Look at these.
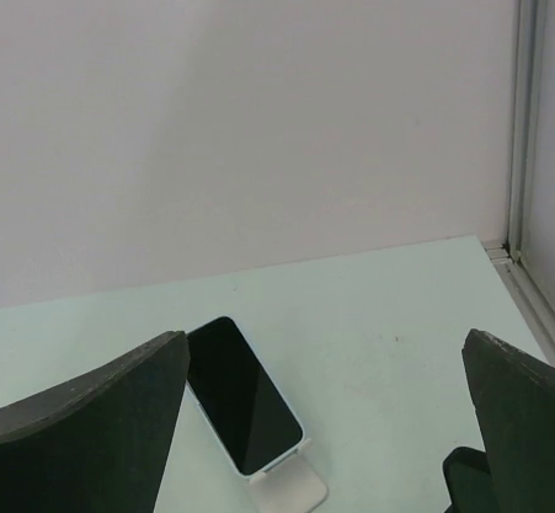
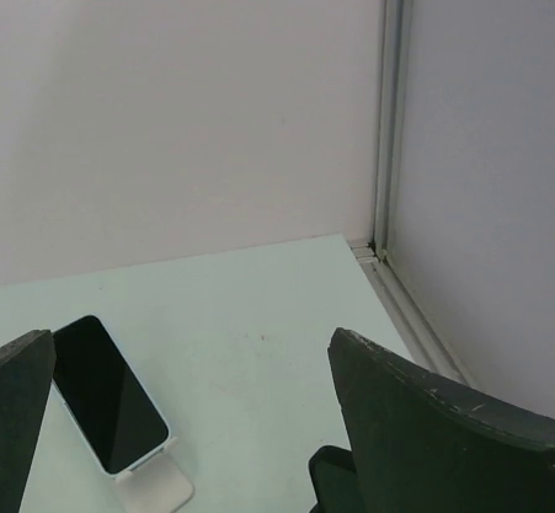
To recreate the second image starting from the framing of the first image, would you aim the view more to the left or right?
right

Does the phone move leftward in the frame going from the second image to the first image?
no

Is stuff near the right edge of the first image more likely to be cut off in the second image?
no

